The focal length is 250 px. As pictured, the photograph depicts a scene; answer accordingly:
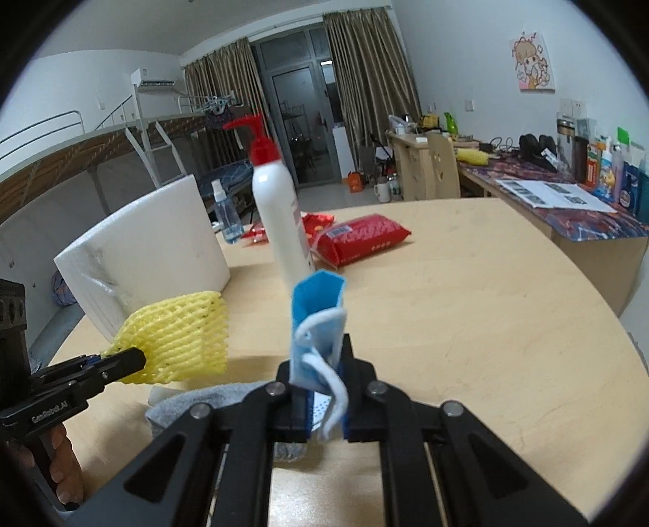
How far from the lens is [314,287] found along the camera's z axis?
0.081 m

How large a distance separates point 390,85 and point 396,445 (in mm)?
3606

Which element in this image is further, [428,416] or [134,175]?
[134,175]

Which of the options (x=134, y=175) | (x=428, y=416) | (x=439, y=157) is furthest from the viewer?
(x=134, y=175)

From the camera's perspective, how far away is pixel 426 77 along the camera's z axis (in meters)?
1.930

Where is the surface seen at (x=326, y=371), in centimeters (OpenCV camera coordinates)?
(0.0, 2.6, 6.5)

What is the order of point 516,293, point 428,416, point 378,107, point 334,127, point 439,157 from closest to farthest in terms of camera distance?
point 428,416 → point 516,293 → point 439,157 → point 378,107 → point 334,127

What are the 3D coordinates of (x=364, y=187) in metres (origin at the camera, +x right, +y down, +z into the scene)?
(0.520, -1.160, 3.075)

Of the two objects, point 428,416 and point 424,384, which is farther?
point 424,384

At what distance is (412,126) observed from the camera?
207.5cm

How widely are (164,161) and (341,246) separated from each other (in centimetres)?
343.1

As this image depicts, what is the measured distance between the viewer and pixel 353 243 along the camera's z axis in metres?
0.294

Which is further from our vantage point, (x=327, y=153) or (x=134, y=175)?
(x=327, y=153)

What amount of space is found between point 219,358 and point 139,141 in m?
2.298

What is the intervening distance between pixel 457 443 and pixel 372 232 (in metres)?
0.275

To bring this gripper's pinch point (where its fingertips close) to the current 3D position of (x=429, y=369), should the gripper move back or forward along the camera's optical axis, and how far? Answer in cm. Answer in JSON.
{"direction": "forward", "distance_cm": 3.7}

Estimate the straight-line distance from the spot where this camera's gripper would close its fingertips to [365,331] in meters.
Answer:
0.092

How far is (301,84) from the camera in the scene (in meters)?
2.741

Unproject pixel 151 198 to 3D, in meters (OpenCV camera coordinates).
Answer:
(-0.176, -0.079, 0.199)

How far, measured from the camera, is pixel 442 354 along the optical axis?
17.3 centimetres

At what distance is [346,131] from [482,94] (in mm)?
2194

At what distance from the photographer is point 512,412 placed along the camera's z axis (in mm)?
114

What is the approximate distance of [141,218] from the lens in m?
0.188

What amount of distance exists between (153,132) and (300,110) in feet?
6.935

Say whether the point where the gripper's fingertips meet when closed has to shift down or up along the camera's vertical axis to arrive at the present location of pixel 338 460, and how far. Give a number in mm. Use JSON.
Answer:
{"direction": "down", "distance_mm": 79}

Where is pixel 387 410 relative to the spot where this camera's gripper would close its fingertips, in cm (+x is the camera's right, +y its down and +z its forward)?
(1.7, 0.2, -6.6)

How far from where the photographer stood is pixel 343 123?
298.4 cm
